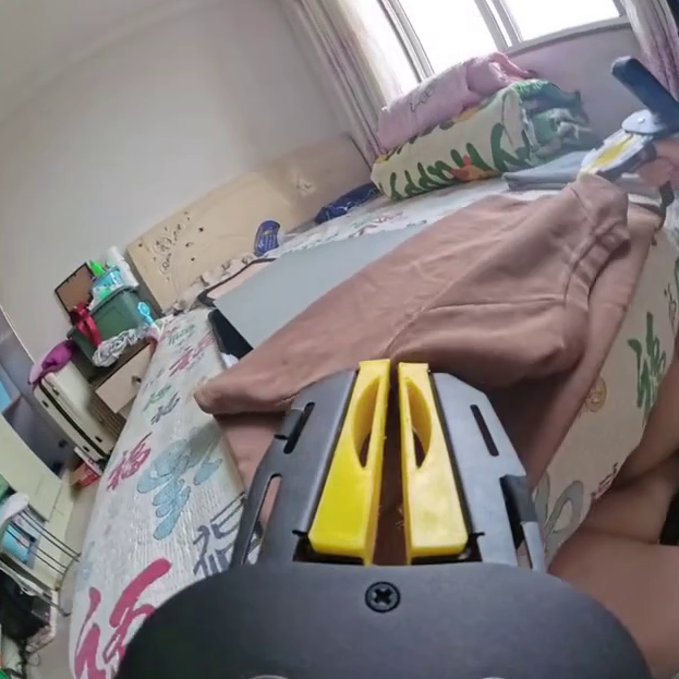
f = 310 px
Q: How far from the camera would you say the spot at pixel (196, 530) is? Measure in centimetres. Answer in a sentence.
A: In camera coordinates, the spot at pixel (196, 530) has a depth of 31cm.
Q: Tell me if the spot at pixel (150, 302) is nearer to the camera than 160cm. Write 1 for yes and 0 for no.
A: 0
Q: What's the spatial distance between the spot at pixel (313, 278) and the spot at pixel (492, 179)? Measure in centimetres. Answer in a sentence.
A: The distance separating the spot at pixel (313, 278) and the spot at pixel (492, 179) is roughly 102cm.
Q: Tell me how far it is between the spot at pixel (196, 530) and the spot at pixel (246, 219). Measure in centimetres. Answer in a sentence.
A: The real-world distance between the spot at pixel (196, 530) and the spot at pixel (246, 219) is approximately 293cm.
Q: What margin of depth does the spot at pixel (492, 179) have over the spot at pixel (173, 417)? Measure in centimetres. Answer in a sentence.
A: In this image, the spot at pixel (492, 179) is behind the spot at pixel (173, 417) by roughly 59cm.
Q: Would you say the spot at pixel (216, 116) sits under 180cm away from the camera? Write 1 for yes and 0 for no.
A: 0
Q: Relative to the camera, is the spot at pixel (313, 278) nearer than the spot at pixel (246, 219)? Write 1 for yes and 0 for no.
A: 1
